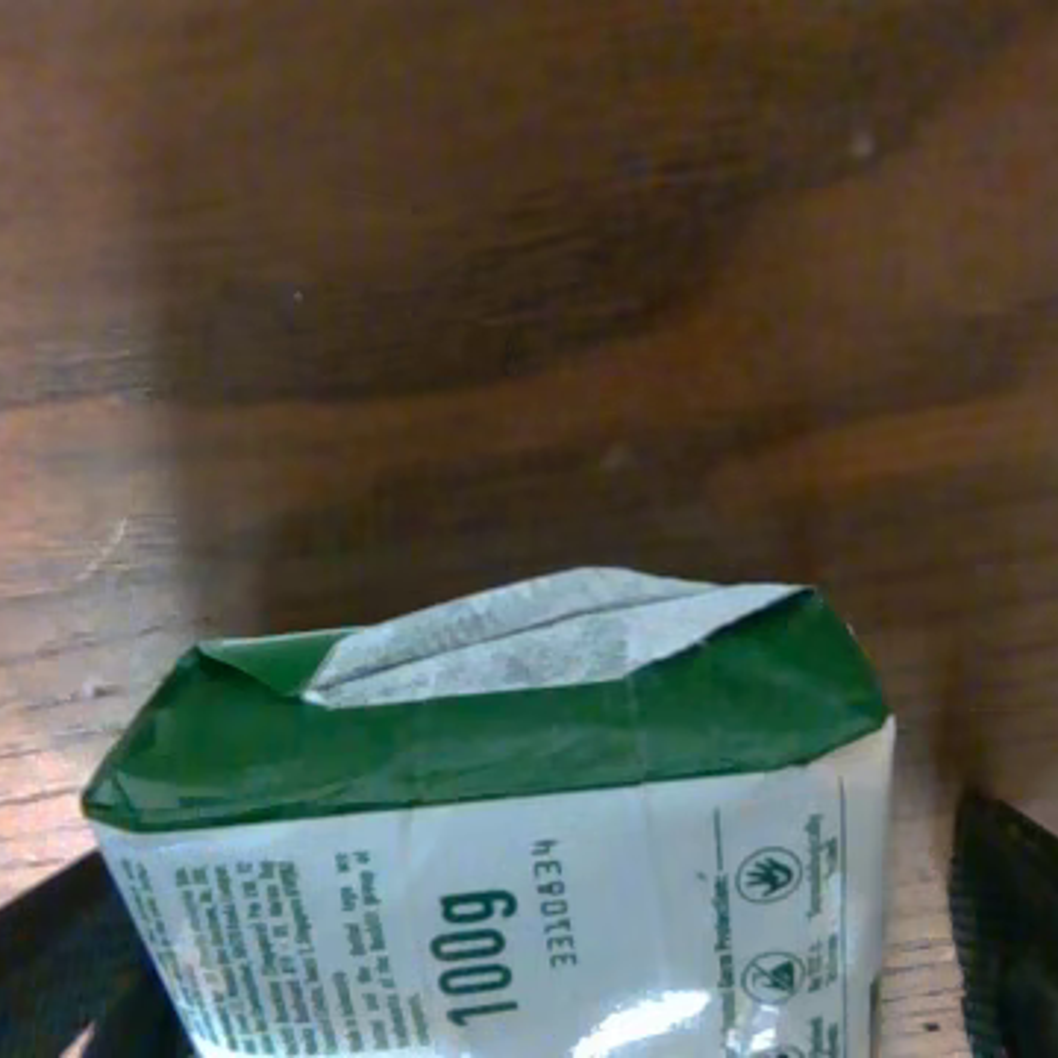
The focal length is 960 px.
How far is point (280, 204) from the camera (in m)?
0.074
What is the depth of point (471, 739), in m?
0.061
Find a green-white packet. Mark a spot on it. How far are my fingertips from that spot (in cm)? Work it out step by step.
Where the fingertips would meet: pixel (589, 875), depth ~ 9.5 cm
Green-white packet: pixel (492, 824), depth ~ 5.8 cm
Forward = object depth - fingertip depth = 5.8 - 9.5 = -3.7 cm
Right of the fingertips ~ -0.6 cm
Down from the fingertips ~ -1.7 cm
Total distance = sqrt(forward**2 + right**2 + down**2) = sqrt((-3.7)**2 + (-0.6)**2 + (-1.7)**2) = 4.1 cm
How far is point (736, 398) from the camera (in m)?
0.079
